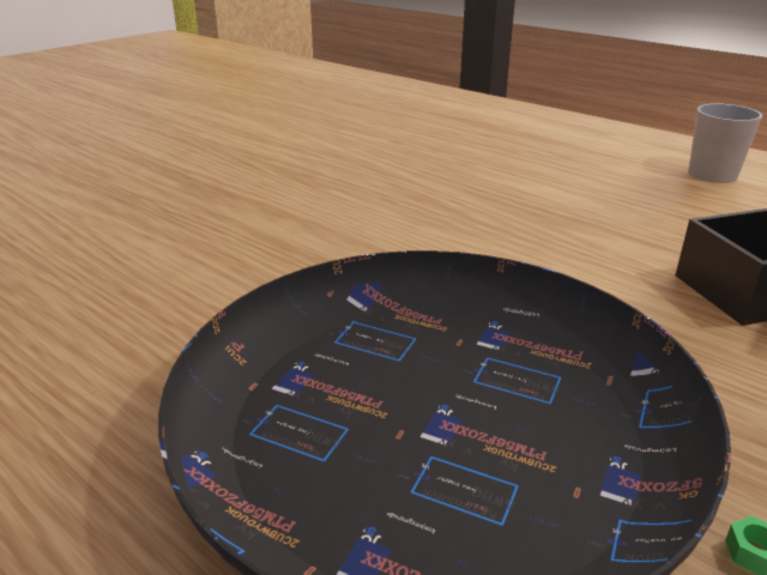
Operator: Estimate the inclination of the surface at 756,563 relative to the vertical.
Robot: Roughly 0°
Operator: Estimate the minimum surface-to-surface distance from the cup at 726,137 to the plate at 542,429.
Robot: Roughly 0.294 m
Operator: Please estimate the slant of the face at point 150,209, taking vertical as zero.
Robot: Roughly 90°
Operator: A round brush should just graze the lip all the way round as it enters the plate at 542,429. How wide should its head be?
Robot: Roughly 0.252 m
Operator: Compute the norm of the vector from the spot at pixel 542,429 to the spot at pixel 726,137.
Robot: Roughly 0.397 m
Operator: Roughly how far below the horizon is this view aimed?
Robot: Roughly 31°
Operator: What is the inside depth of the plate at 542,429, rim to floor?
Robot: Roughly 0.030 m
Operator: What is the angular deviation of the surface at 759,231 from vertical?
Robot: Roughly 0°
